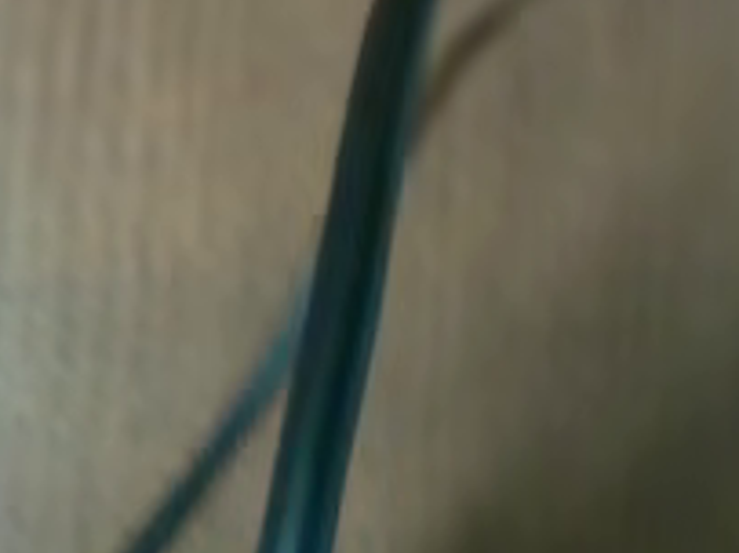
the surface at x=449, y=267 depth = 20.4 centimeters
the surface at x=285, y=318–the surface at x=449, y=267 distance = 3.0 centimeters
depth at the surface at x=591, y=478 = 20.8 centimeters
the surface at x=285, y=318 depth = 19.4 centimeters
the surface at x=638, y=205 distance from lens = 21.5 centimeters
